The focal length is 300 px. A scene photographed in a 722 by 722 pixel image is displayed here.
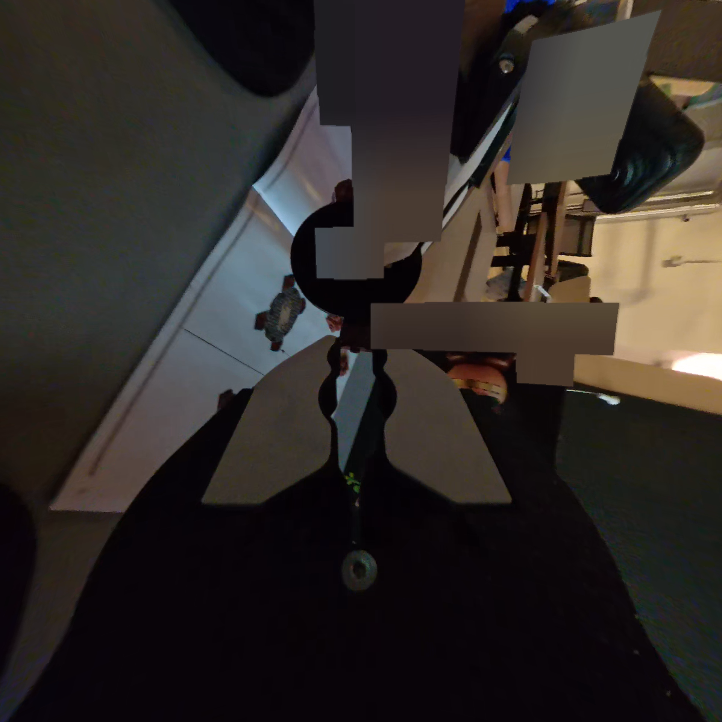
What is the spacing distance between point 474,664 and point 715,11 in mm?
1473

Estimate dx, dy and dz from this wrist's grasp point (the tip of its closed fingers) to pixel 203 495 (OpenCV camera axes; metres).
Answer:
(-0.032, 0.039, -0.079)

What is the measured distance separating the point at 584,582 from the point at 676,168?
0.19 m

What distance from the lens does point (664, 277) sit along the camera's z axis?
13.058ft

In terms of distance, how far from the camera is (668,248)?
4.04 m

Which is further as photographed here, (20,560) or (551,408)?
(551,408)

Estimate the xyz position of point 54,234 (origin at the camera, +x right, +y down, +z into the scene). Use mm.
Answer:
(-119, -49, 118)

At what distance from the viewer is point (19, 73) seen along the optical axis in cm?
10.5

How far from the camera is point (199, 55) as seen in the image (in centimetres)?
15.1

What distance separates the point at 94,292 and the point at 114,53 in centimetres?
9.8

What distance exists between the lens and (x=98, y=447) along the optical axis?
0.14 m

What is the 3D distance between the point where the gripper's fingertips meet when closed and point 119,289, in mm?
110

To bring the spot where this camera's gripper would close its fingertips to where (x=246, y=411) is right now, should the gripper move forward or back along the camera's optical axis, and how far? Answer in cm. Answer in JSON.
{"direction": "back", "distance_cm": 5.8}

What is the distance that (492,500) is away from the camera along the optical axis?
6.4 centimetres

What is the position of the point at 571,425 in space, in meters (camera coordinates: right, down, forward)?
(0.253, 0.077, 0.364)

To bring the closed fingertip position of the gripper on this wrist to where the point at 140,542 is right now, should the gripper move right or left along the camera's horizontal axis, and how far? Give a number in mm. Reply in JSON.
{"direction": "left", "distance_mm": 39}

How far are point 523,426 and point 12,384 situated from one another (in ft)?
1.07

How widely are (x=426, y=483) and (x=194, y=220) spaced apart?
0.17 metres

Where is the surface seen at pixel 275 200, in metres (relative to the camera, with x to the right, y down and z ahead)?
(-0.055, -0.103, 0.194)

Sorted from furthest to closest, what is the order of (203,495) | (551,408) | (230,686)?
(551,408) > (203,495) > (230,686)

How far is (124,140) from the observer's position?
13.1cm

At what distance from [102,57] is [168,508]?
0.577 feet

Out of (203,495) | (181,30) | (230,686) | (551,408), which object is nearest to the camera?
(230,686)

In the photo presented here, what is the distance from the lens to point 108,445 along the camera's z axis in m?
0.14

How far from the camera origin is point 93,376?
0.13 m

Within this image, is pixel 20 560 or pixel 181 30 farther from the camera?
pixel 181 30

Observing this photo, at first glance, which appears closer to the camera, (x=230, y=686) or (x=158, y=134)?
(x=230, y=686)
